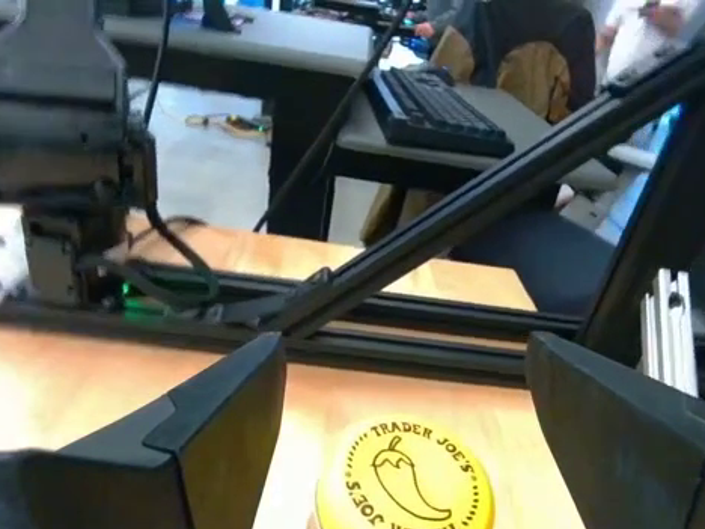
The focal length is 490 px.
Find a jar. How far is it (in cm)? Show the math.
Position in the image: (407, 486)
Edges: (320, 478), (490, 478)
Size in pixels = 490 - 320 = 170 px
True size ≈ 4.6 cm
Depth = focal length * true size / size in pixels = 490 * 4.6 / 170 = 13.3 cm
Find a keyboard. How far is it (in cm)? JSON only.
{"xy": [449, 115], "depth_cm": 61.7}
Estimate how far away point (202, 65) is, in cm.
53.4
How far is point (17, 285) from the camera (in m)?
0.305
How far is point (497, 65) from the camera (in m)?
1.202
